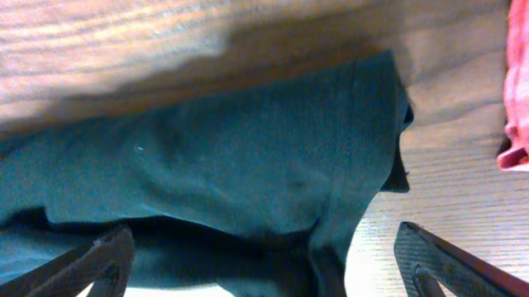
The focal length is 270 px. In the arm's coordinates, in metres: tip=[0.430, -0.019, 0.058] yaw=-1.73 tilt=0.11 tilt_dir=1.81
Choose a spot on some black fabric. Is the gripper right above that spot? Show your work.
Black fabric: at (241, 174)
Spot straight below the gripper: (267, 202)
Offset right in the image ~ -0.011 m
Offset up in the image ~ 0.016 m
Image right, in the arm's axes = (cos(yaw), sin(yaw)) = (cos(-1.73), sin(-1.73)) = (-0.159, -0.987)
Image up, in the arm's axes = (-sin(yaw), cos(yaw)) = (0.987, -0.159)
Move = offset right * image right + offset up * image up = -0.011 * (-0.159, -0.987) + 0.016 * (0.987, -0.159) = (0.018, 0.008) m
Target = tip + move = (0.430, -0.019) + (0.018, 0.008) = (0.448, -0.011) m
Length of the move = sqrt(0.018**2 + 0.008**2) = 0.01970 m
Lined up (within 0.02 m)? 0.01970 < 0.02, so yes
